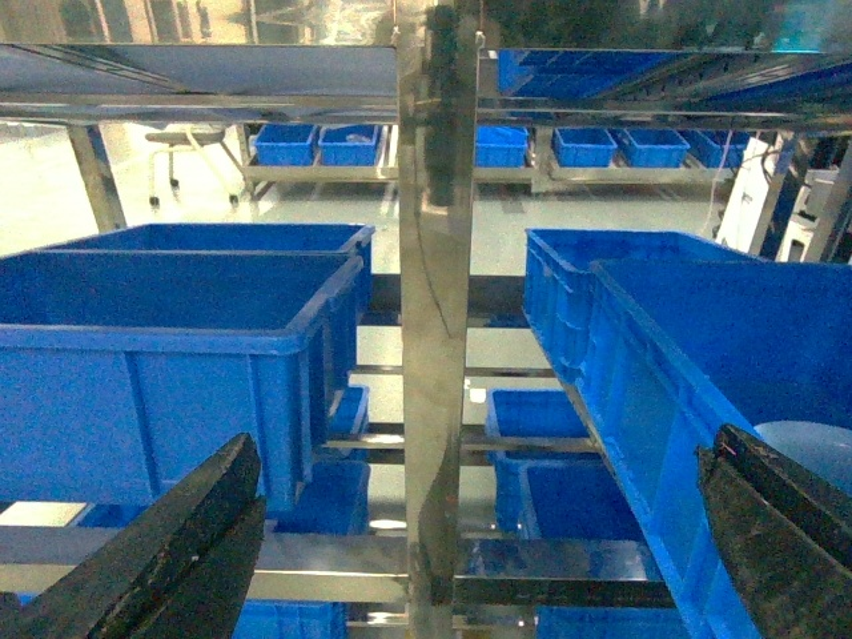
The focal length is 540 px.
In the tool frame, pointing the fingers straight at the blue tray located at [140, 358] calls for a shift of 0.240 meters left and 0.161 meters down.
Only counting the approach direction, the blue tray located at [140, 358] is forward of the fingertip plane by 0.278 meters.
